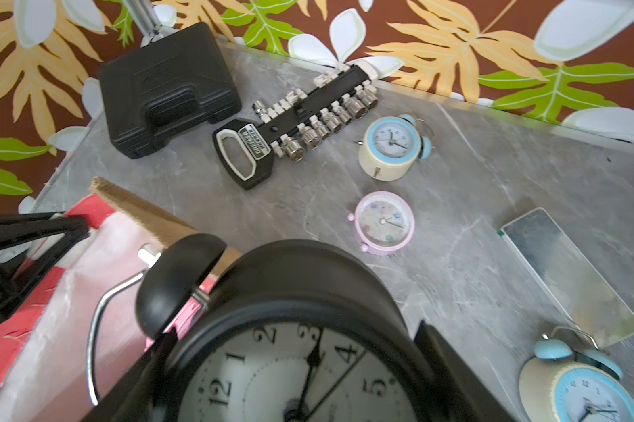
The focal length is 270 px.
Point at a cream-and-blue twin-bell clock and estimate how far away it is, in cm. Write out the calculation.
Pixel: (394, 146)
Endpoints: (372, 122), (408, 169)
Size in pixels = √((408 − 372)² + (169 − 122)²) = 59 px
Actual size ≈ 8.5 cm
Depth = focal length × actual size / size in pixels = 270 × 8.5 / 59 = 38.9 cm
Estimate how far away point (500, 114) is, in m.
0.473
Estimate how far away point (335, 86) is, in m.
0.501
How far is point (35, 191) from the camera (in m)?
0.550
